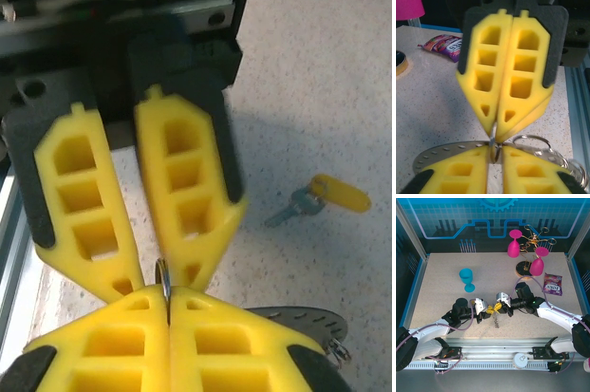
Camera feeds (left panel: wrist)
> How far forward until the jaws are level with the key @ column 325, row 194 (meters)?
0.199 meters.
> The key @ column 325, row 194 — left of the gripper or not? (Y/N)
N.
